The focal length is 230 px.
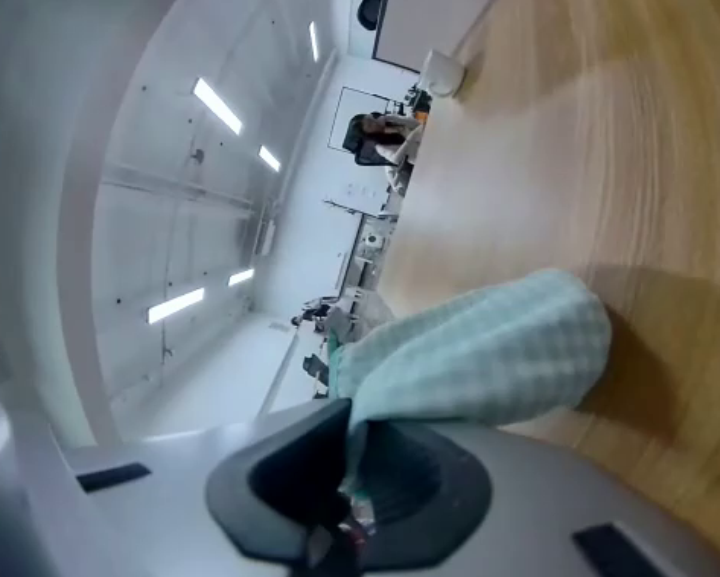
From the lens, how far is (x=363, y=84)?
4.557m

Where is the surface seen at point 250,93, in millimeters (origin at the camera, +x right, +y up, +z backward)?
(-2156, 3884, -3452)

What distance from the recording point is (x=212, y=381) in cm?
342.5

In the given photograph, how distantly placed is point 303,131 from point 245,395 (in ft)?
19.700

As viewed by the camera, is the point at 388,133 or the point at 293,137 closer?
the point at 388,133

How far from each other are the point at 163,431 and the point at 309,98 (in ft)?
24.119

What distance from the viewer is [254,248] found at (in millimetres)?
5471

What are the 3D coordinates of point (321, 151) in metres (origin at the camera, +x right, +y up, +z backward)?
(-0.941, 3.444, -5.197)

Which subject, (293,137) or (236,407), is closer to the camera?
(236,407)

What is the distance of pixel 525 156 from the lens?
188mm

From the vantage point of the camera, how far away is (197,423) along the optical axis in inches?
102.30

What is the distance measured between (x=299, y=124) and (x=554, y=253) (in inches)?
256.99

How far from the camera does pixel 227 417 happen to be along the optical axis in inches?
115.54

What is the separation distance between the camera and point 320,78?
4.549 meters

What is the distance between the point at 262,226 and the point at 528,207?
6.020m

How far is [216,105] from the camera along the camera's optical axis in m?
2.023

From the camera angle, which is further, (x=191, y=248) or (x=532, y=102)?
(x=191, y=248)
